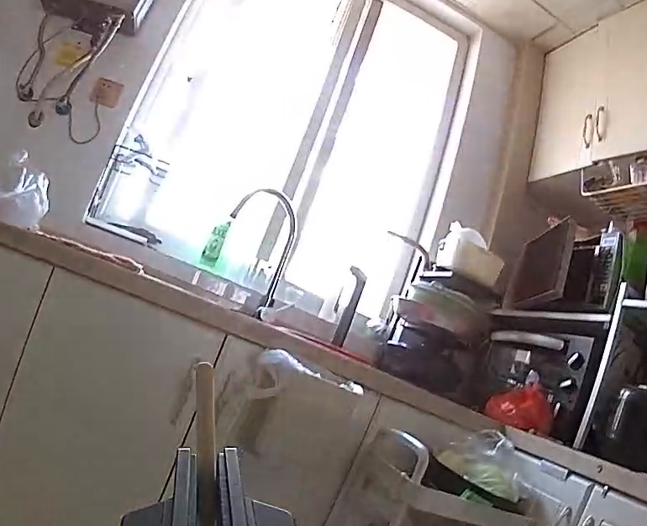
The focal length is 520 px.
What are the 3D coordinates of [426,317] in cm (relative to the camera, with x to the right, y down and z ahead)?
(30.1, 14.8, 147.6)

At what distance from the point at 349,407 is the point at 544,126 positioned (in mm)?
1510

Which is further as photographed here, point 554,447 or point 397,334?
point 397,334

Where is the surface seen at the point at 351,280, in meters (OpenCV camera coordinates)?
(0.086, 0.051, 1.576)

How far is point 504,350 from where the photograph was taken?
161.3 cm

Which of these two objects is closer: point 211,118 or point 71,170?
point 71,170

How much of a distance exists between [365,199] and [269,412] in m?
1.08

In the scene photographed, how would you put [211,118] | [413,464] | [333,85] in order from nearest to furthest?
[413,464]
[211,118]
[333,85]

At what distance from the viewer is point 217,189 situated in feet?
5.43

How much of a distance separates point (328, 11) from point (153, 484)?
1.77 meters

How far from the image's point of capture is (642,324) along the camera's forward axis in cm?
123.3

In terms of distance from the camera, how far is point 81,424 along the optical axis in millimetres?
907

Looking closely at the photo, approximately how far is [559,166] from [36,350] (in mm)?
1730

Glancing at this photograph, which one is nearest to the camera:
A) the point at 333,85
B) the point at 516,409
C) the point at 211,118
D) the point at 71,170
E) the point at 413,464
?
the point at 413,464

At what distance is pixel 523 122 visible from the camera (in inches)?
76.07

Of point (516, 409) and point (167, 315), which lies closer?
point (167, 315)

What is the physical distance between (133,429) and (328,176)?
3.755 feet

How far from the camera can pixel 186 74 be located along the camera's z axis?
1.65 m

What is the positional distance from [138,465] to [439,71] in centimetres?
183.5

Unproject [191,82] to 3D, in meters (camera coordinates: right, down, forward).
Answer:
(-0.419, -0.622, 1.650)

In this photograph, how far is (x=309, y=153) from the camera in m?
1.78

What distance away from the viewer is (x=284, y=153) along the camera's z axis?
1750mm

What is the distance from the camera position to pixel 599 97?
1.59 meters
